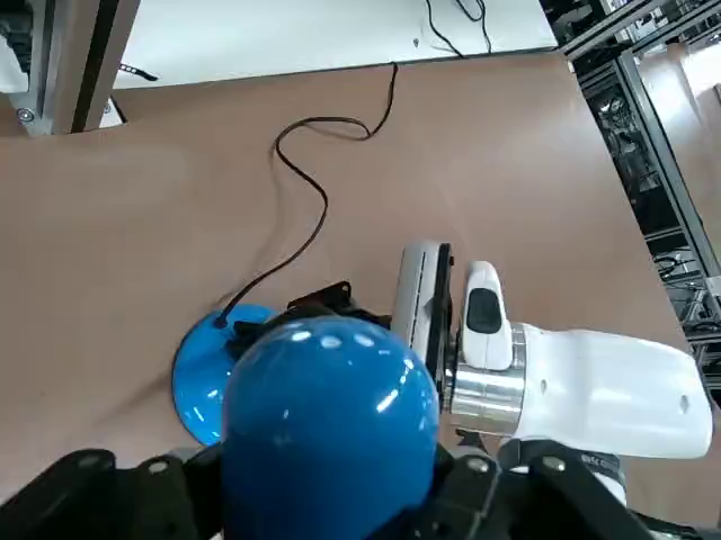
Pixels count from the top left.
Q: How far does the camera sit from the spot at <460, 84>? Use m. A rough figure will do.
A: 0.81 m
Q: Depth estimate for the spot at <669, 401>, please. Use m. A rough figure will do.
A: 0.28 m
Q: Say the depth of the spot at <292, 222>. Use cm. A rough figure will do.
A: 50 cm
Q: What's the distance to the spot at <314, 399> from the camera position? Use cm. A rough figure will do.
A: 10 cm
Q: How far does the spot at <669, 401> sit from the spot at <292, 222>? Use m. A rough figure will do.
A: 0.38 m
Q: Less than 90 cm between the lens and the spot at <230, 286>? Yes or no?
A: yes
